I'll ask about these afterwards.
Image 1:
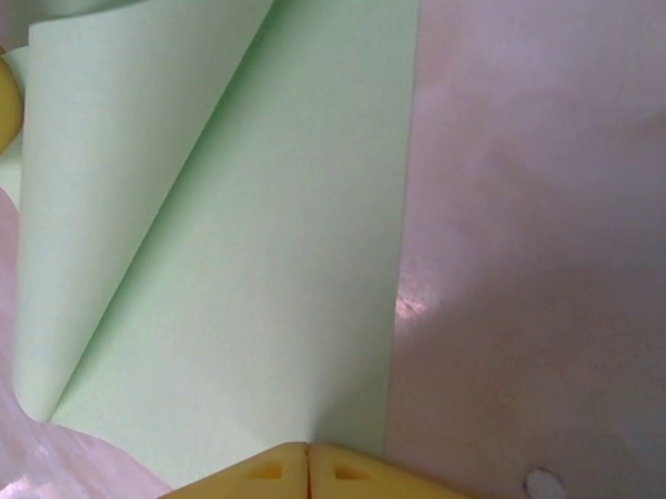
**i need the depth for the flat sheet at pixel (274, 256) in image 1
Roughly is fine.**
8 cm.

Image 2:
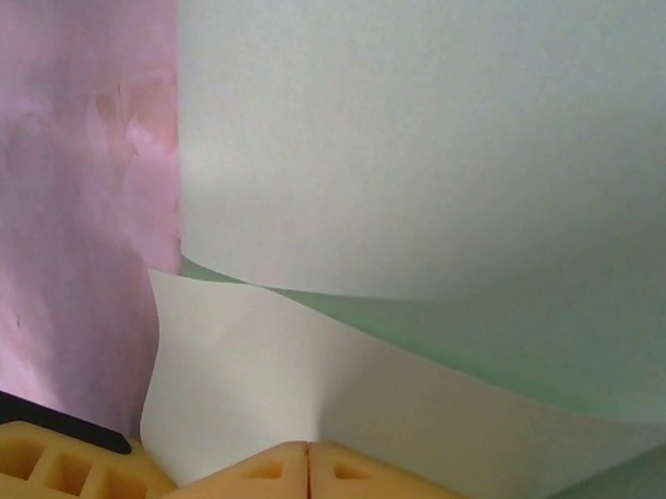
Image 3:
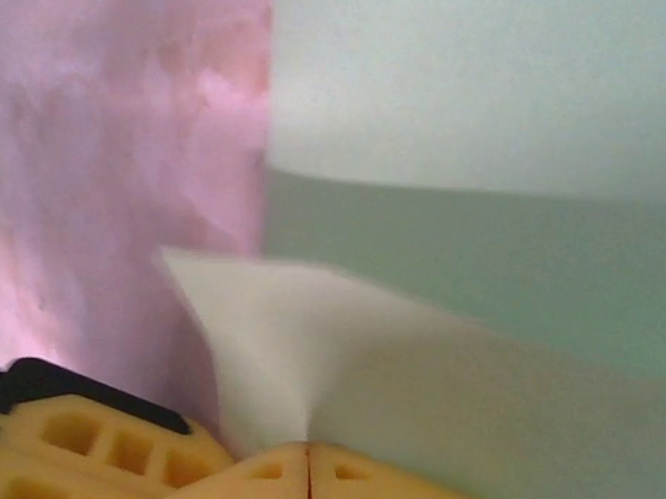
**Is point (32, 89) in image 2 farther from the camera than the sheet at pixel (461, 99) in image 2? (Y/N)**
Y.

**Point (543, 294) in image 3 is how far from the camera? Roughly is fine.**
7 cm.

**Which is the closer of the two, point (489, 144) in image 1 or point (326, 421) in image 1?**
Point (489, 144) in image 1.

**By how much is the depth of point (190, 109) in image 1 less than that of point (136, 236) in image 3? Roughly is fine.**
6 cm.

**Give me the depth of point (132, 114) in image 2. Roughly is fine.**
12 cm.

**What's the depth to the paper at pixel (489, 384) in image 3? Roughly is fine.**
7 cm.

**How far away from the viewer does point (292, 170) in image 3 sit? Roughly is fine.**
10 cm.

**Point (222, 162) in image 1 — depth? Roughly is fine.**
9 cm.

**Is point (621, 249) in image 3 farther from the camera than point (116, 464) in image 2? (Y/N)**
N.

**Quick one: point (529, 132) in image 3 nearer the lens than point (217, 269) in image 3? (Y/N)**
Y.

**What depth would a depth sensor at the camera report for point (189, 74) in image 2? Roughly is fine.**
11 cm.

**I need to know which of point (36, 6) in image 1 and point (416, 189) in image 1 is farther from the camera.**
Point (36, 6) in image 1.

